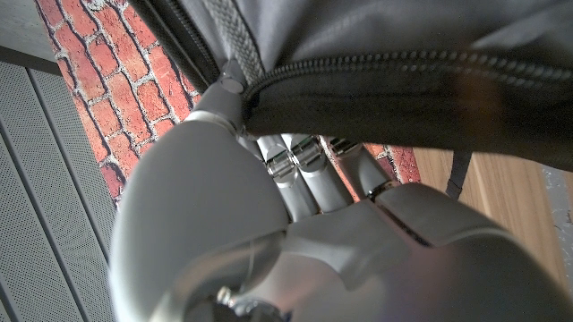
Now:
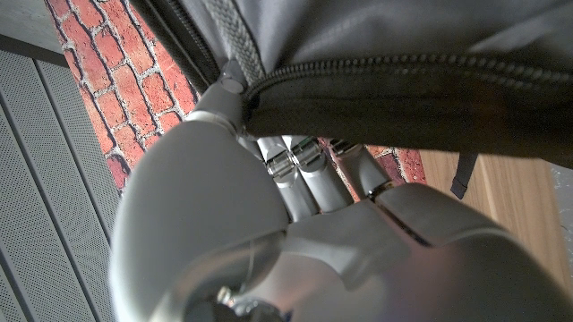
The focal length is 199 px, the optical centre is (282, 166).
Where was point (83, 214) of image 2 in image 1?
[76, 221]
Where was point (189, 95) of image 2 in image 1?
[184, 102]
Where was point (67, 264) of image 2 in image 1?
[59, 276]
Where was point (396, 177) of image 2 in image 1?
[393, 178]
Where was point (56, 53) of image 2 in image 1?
[50, 61]
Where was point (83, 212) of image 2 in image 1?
[76, 220]
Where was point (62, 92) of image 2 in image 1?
[55, 101]
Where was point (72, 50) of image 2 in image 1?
[65, 59]
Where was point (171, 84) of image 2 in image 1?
[166, 91]
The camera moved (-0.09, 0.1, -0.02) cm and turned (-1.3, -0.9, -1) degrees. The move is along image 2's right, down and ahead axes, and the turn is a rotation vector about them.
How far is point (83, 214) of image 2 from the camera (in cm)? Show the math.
In image 1: (76, 221)
Lens distortion: small
Corrected for the turn = (76, 221) rotated by (1.3, 0.9, 1) degrees = (83, 212)
Parallax in y = 212 − 214 = -2 px, too small to triangulate
Depth ≈ 108.3 cm
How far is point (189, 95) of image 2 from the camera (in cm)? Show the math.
In image 1: (184, 102)
Lens distortion: small, but non-square pixels can throw off triangulation
Depth ≈ 52.7 cm
